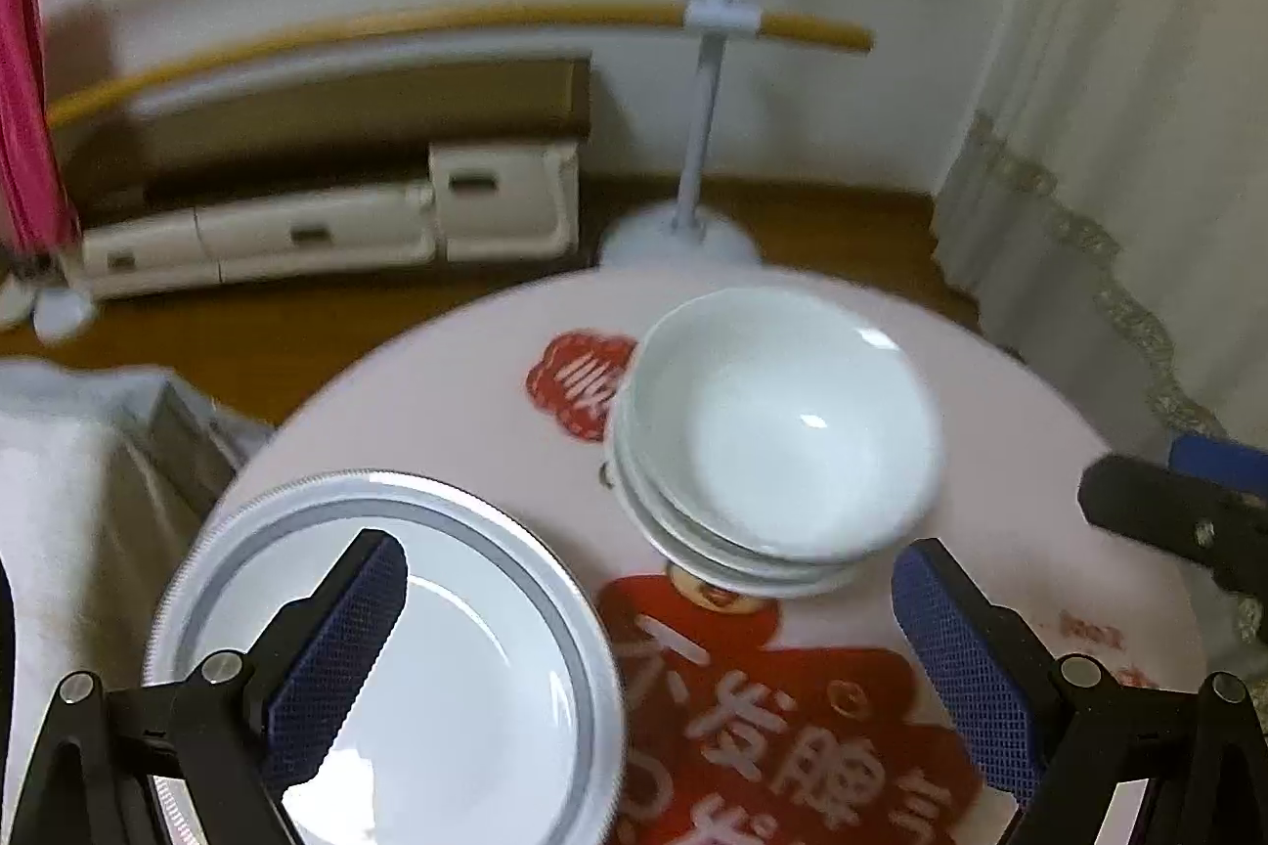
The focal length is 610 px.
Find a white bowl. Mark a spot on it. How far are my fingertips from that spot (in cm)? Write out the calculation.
Where the fingertips would meet: at (646, 527), depth: about 13.1 cm
White bowl: at (787, 428), depth: about 27.0 cm
Forward = object depth - fingertip depth = 27.0 - 13.1 = 13.9 cm
Right of the fingertips: about 6.4 cm
Down from the fingertips: about -0.8 cm
Total distance = sqrt(forward^2 + right^2 + down^2) = sqrt(13.9^2 + 6.4^2 + (-0.8)^2) = 15.3 cm
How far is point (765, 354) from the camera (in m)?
0.275
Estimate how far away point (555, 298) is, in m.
0.367
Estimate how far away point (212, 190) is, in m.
1.089
